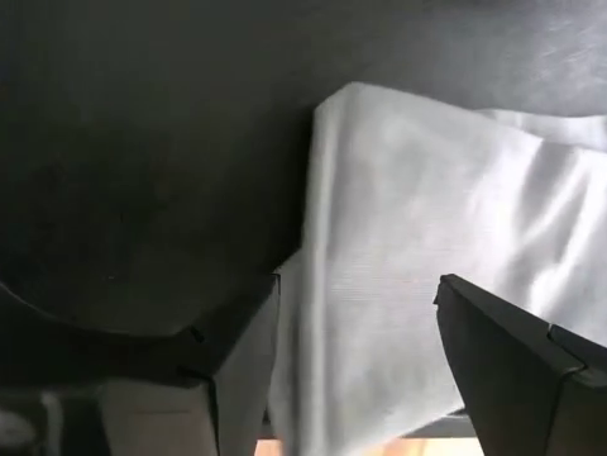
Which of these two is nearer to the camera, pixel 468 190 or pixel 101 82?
pixel 101 82

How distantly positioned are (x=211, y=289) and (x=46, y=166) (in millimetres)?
57

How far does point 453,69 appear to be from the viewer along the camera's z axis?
6.30 inches

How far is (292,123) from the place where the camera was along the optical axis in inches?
5.41

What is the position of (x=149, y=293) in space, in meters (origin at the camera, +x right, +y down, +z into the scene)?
(-0.046, 0.020, 0.127)

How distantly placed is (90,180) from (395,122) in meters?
0.094

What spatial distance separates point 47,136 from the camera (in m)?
0.110

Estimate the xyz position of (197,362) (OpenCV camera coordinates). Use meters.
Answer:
(-0.016, 0.020, 0.063)

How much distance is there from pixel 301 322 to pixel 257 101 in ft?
0.230

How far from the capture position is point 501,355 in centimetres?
7.4

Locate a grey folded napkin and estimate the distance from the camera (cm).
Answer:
(471,241), 16.1 cm

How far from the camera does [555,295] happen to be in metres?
0.184

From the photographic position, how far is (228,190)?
132mm

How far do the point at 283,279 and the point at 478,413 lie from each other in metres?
0.069

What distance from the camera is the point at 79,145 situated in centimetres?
11.4

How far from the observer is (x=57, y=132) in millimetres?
111

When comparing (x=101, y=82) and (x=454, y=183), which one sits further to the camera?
(x=454, y=183)

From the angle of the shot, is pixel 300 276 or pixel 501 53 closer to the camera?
pixel 300 276
